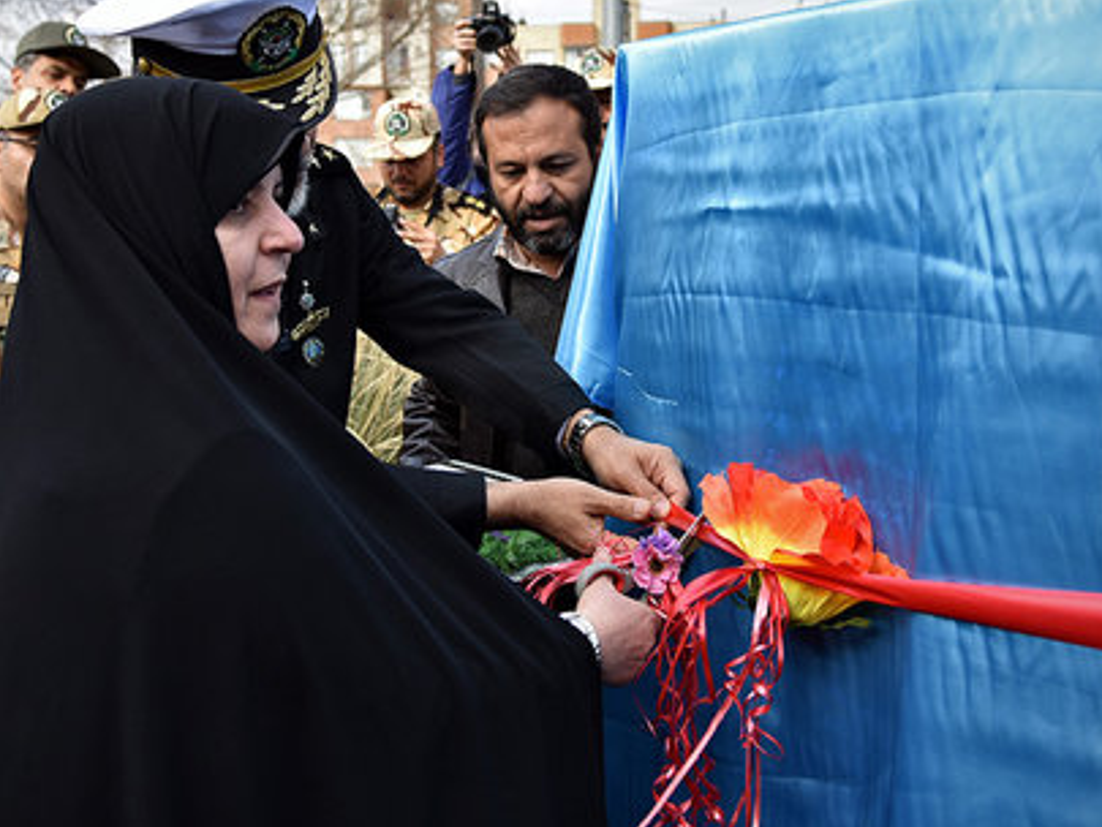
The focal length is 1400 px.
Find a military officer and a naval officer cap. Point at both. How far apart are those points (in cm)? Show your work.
Military officer: pixel (355, 229), depth ≈ 167.5 cm
Naval officer cap: pixel (232, 28), depth ≈ 152.9 cm
Difference in the image plane ≈ 24.8 cm
Depth difference = 167.5 - 152.9 = 14.6 cm
Straight-line distance = √(difference in the image plane² + depth difference²) = √(24.8² + 14.6²) = 28.8 cm
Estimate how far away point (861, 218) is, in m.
1.164
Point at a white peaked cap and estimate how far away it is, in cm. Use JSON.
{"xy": [210, 1], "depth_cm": 148.5}
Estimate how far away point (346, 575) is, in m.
1.027
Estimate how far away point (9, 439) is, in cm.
104.8
